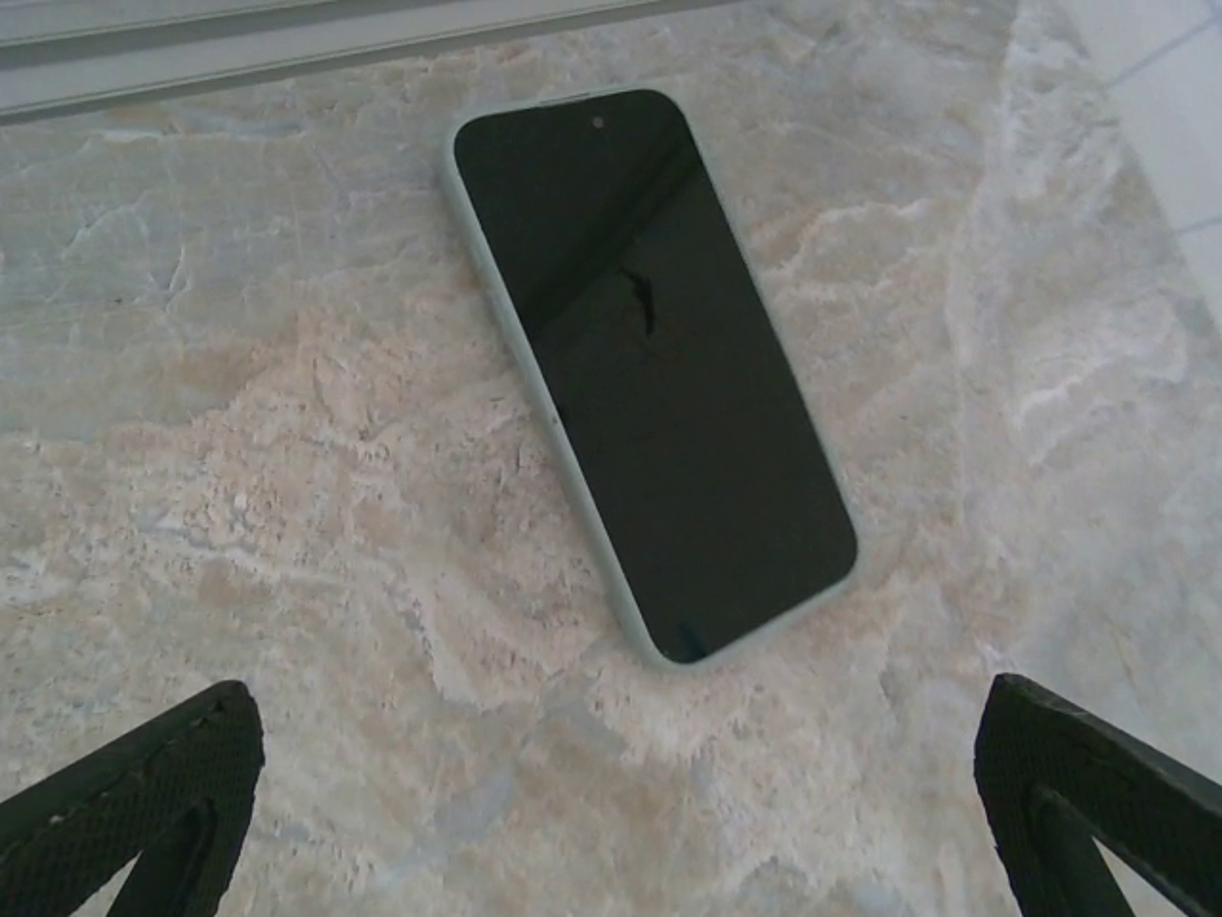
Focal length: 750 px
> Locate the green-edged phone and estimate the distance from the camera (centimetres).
x=650, y=363, 19.2 centimetres
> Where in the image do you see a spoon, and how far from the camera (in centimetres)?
I don't see a spoon.
